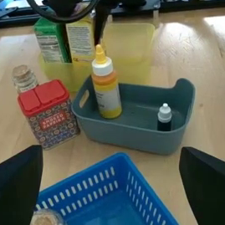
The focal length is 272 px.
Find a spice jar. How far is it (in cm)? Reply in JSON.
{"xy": [25, 79], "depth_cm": 45.6}
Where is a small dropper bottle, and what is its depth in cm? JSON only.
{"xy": [164, 116], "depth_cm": 35.8}
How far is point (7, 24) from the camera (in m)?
0.720
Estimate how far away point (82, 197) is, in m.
0.311
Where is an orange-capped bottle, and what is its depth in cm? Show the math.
Location: (105, 86)
Edge pixels: (93, 83), (117, 79)
Apparent size = sqrt((117 - 93)^2 + (83 - 79)^2) = 24 px
Real size ≈ 3.5 cm
Depth = focal length * real size / apparent size = 272 * 3.5 / 24 = 39.7 cm
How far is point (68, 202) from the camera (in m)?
0.307
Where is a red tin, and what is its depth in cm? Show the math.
Location: (50, 114)
Edge pixels: (37, 85), (65, 141)
Apparent size = sqrt((65 - 37)^2 + (141 - 85)^2) = 63 px
Real size ≈ 9.1 cm
Depth = focal length * real size / apparent size = 272 * 9.1 / 63 = 39.3 cm
